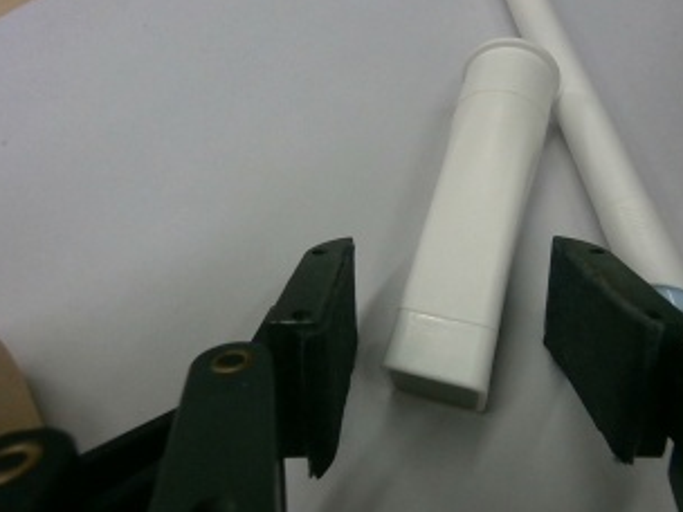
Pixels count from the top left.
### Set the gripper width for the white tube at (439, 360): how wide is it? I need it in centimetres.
2.1 cm.

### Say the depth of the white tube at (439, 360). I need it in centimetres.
9.4 cm.

